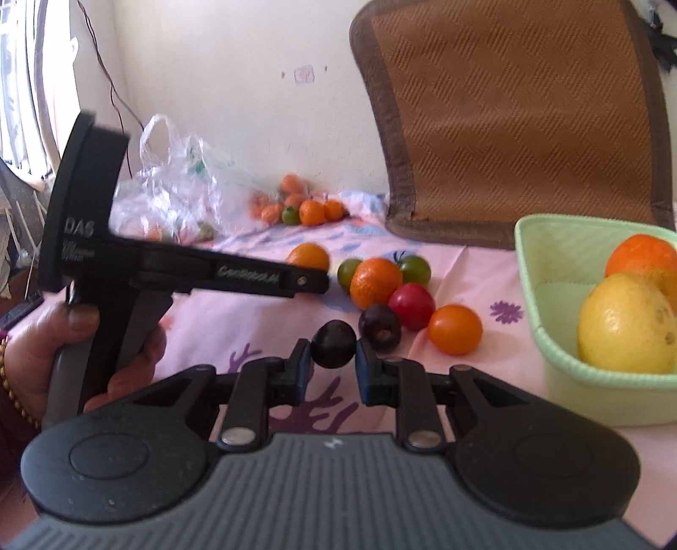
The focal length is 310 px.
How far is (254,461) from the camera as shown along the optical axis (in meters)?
0.049

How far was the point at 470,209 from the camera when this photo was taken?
35.8 cm

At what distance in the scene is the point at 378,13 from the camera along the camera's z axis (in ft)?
0.972

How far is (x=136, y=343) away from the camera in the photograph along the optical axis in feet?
0.460

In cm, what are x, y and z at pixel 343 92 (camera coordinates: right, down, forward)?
(1.9, -25.1, 39.6)

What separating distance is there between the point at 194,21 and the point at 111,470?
694 millimetres

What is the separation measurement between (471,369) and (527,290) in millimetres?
68

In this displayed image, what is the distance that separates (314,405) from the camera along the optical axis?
16.2cm

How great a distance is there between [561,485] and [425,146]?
395mm

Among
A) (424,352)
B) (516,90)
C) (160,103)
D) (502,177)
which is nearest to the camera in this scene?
(424,352)

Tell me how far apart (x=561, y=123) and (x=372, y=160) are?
0.874ft

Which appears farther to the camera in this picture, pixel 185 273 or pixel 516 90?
pixel 516 90

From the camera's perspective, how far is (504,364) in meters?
0.157

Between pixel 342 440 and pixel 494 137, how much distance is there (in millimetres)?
368

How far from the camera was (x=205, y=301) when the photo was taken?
0.941 feet

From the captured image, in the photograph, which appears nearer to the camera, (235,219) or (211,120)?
(235,219)

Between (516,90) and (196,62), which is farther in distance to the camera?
(196,62)

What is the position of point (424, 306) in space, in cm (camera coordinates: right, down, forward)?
(5.8, 2.2, 18.9)

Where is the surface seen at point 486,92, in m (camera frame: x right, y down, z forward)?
(0.180, -0.205, 0.290)

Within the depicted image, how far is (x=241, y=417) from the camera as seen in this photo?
2.49 inches

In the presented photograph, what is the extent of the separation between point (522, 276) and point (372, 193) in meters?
0.340

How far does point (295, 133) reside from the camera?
470 mm

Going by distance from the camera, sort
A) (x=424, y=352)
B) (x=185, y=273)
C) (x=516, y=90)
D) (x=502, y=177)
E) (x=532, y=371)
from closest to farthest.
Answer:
(x=185, y=273), (x=532, y=371), (x=424, y=352), (x=516, y=90), (x=502, y=177)
